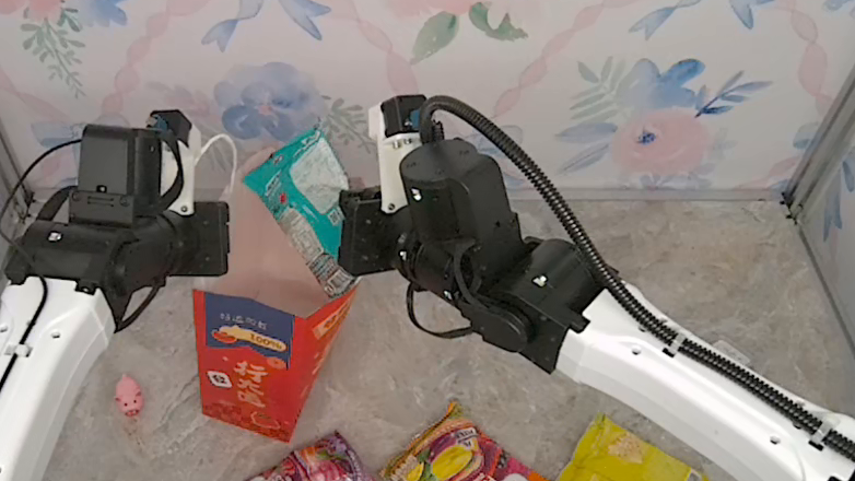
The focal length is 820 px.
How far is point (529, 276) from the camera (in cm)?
56.0
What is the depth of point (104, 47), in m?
1.074
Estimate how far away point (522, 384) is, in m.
1.026
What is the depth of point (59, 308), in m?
0.525
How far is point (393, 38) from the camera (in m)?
1.072
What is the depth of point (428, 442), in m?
0.946
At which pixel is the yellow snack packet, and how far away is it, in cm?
(611, 472), 91.9 cm
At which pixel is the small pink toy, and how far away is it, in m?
(127, 396), 0.988 m
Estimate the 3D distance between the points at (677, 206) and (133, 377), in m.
0.823
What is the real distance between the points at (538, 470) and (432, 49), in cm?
55.6
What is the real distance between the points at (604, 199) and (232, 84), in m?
0.576
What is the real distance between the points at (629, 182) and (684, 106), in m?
0.153
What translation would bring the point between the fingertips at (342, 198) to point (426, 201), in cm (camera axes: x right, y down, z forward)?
6.3, 2.2, -19.6
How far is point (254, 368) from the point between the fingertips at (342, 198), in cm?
21.1
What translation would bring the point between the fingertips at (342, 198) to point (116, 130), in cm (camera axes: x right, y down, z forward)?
-16.2, -3.3, -16.4
